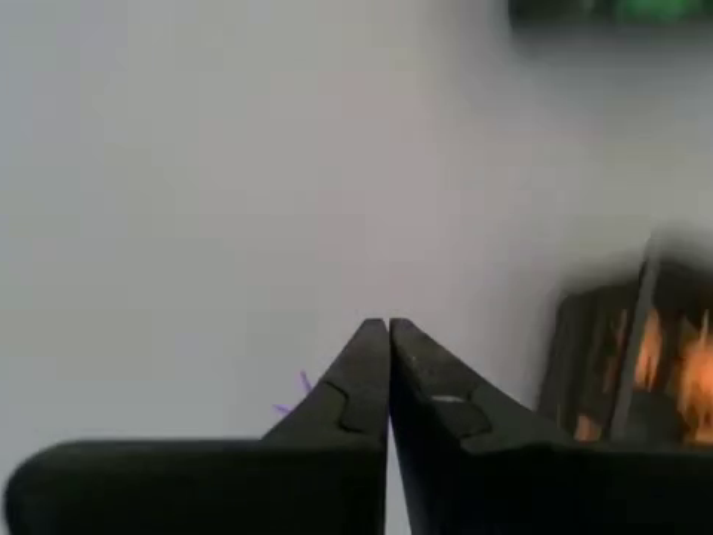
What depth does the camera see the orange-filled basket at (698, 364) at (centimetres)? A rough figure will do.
19 centimetres
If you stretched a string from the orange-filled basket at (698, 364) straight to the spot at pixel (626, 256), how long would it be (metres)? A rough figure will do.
0.05 metres
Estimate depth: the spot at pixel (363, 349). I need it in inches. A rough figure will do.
3 inches
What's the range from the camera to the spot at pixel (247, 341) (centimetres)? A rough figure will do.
16 centimetres
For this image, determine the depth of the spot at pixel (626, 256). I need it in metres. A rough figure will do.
0.20 metres
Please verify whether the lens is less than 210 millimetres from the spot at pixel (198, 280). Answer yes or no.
yes
